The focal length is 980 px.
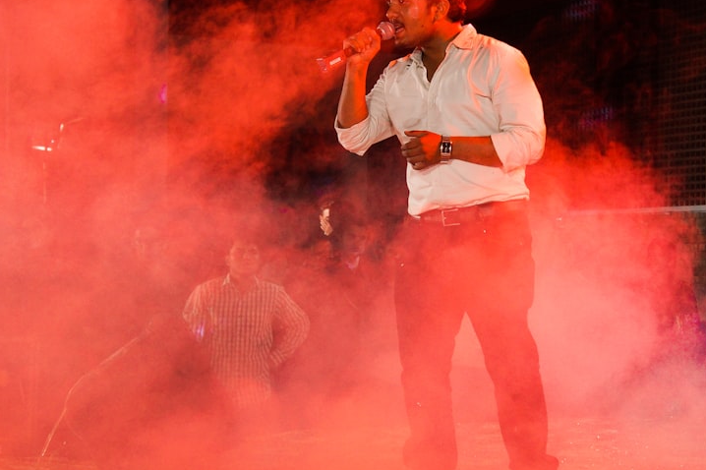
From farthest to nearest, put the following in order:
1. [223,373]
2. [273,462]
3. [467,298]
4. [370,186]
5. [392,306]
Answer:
[370,186] > [392,306] > [223,373] > [273,462] > [467,298]

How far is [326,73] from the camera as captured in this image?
2.54 meters

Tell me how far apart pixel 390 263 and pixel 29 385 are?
2923mm

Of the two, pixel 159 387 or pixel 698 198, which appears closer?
pixel 159 387

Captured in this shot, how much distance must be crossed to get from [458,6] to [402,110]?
0.32 meters

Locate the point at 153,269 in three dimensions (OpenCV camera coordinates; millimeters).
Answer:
(-995, 174, 4919)

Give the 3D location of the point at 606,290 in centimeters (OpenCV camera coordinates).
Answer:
(176, 39, 677)

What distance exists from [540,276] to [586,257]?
92cm

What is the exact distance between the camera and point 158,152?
6.20m

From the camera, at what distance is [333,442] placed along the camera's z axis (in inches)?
162

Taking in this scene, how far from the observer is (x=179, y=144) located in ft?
23.9

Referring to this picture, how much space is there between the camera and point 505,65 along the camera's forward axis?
256 cm

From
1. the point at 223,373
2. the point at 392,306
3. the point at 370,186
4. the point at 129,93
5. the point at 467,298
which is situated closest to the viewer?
the point at 467,298

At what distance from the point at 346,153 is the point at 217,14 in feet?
7.25

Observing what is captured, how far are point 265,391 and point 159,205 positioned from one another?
1.35 m

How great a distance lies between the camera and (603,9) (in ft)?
33.0

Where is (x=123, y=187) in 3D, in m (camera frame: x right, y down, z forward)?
(-1.41, -0.29, 6.02)

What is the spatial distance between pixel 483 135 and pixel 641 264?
5.95 metres

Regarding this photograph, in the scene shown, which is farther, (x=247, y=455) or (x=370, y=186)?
(x=370, y=186)

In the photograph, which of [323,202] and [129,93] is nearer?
[323,202]

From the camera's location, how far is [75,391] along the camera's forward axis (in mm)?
3871

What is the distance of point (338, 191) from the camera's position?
37.6 ft

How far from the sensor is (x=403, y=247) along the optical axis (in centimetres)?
271
